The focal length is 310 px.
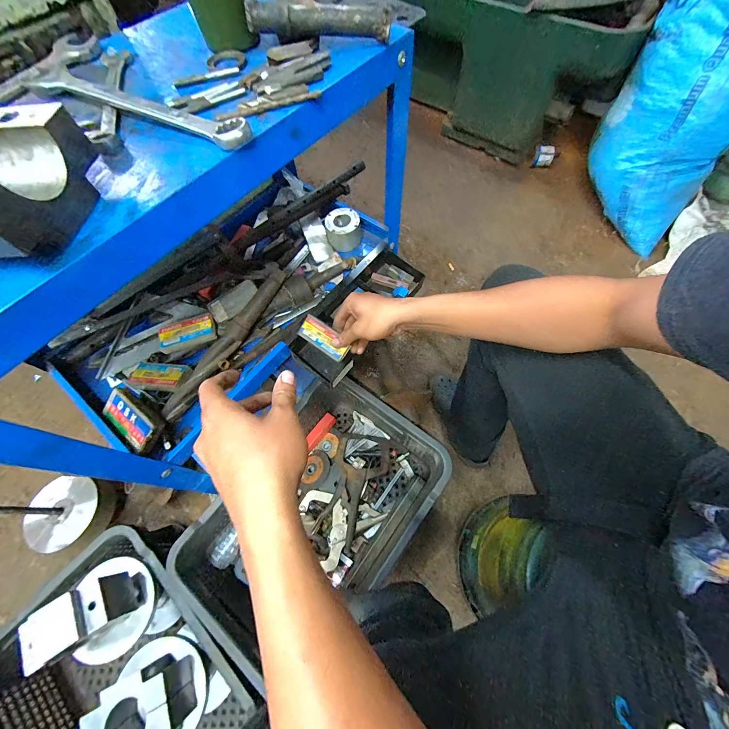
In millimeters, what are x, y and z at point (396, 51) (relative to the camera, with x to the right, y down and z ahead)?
(40, -387, 387)

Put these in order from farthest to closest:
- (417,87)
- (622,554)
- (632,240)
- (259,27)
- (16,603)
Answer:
(417,87) > (632,240) > (16,603) > (259,27) > (622,554)

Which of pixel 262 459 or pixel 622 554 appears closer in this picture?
pixel 262 459

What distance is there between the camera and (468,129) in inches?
52.45

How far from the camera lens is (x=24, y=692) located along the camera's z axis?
1.974 ft

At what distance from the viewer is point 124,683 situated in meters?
0.50

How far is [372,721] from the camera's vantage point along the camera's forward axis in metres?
0.16

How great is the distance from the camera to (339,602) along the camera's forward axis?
191 mm

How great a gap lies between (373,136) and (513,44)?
0.56m

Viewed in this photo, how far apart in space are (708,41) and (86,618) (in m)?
1.85

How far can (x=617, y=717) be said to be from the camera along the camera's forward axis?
245mm

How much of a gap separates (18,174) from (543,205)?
1.42 m

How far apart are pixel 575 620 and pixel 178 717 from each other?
610 millimetres

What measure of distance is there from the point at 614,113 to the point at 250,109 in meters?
1.36

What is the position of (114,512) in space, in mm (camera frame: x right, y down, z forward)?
(-631, 375, 790)

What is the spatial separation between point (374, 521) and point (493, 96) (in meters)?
1.53

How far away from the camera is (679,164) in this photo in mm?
946

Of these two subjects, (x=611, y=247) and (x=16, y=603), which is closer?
(x=16, y=603)

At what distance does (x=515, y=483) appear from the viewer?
799 mm

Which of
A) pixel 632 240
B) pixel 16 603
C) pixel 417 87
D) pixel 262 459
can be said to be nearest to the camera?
pixel 262 459

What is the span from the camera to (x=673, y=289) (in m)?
0.27

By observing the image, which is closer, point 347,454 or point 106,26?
point 106,26

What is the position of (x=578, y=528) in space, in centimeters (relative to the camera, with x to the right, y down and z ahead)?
(24.4, 18.8, 35.7)
